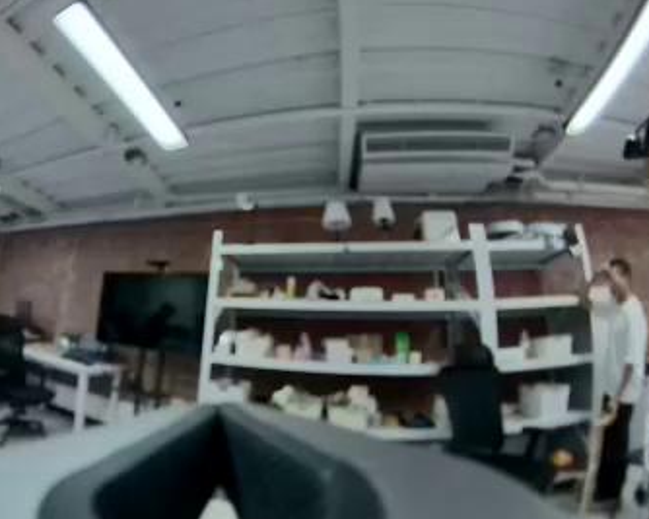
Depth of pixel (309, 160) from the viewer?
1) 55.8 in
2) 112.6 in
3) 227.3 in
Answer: 2
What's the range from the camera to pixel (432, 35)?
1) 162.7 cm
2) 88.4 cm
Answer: 1
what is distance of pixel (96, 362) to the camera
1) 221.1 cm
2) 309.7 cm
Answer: 1
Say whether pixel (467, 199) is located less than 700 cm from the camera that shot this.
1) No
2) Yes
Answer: 2
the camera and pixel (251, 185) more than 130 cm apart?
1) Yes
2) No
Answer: 1
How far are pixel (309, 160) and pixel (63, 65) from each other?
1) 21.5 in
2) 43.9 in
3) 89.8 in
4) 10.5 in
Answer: 3
